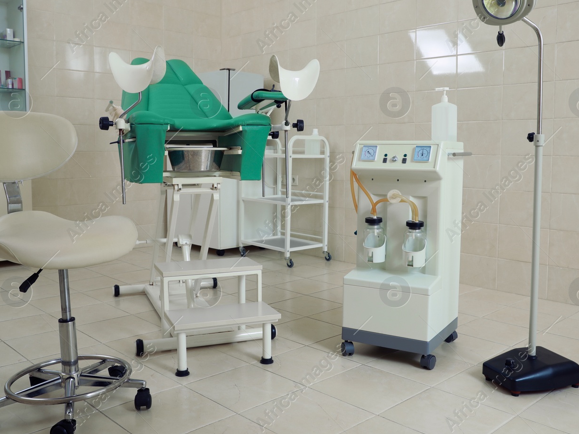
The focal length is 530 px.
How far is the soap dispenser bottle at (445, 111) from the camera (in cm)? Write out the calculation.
Opposite edges: (444, 87), (444, 140)
Real size: about 25.1 cm
Apparent size = 140 - 87 = 53 px
Distance = focal length * real size / apparent size = 530 * 25.1 / 53 = 251.0 cm
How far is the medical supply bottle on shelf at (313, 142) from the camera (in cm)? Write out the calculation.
Opposite edges: (313, 128), (313, 154)
Real size: about 21.5 cm
Apparent size = 154 - 128 = 26 px
Distance = focal length * real size / apparent size = 530 * 21.5 / 26 = 438.3 cm
